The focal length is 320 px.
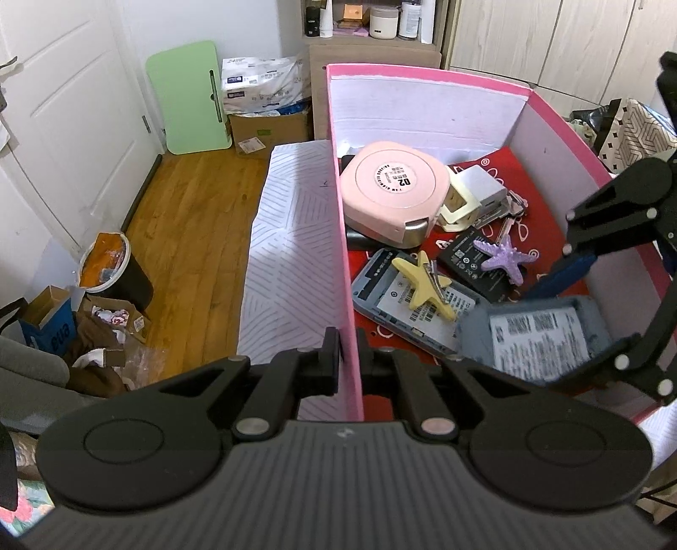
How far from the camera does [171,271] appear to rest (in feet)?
3.539

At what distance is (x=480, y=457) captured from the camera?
48 millimetres

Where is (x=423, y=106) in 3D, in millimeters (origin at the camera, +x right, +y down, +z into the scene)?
(76, -146, 267)

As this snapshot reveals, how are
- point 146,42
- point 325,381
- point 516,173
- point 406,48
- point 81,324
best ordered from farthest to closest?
point 146,42 > point 406,48 > point 81,324 > point 516,173 > point 325,381

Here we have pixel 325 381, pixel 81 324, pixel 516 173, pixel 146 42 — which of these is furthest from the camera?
pixel 146 42

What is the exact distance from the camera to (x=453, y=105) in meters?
0.264

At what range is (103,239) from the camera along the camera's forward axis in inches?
29.18

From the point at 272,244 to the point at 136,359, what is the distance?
0.915m

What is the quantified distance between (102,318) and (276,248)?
92.5 cm

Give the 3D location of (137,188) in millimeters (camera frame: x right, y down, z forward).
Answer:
(-1002, -360, 1282)

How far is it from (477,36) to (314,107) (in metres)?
0.655

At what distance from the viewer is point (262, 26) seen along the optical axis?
3.418ft

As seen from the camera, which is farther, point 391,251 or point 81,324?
point 81,324

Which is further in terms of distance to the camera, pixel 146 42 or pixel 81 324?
pixel 146 42

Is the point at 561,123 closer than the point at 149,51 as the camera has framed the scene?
Yes

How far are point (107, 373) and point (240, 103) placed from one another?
111.3cm

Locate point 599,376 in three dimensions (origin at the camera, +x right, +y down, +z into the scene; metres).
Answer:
(0.127, 0.057, 0.110)

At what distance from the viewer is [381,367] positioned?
9.5 centimetres

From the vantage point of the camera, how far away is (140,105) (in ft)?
3.921

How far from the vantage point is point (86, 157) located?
881 mm

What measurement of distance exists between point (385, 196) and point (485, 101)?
0.544ft

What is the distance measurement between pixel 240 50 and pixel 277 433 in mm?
1530

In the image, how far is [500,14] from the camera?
0.699 m
